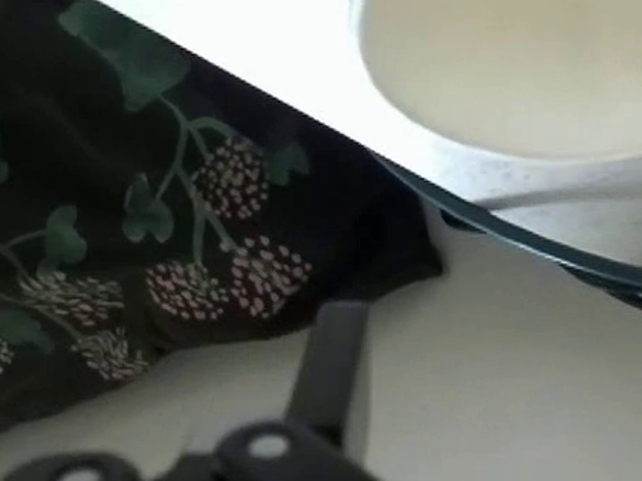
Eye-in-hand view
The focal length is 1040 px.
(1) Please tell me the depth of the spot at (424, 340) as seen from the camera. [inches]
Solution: ~29.5 in.
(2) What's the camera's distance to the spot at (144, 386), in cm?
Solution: ~94.8 cm.
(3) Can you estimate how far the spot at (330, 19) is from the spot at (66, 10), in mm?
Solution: ~531 mm.
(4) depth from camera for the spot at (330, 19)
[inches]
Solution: ~13.0 in.
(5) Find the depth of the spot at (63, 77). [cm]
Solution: ~84.9 cm.
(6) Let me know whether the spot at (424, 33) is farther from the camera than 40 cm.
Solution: No.
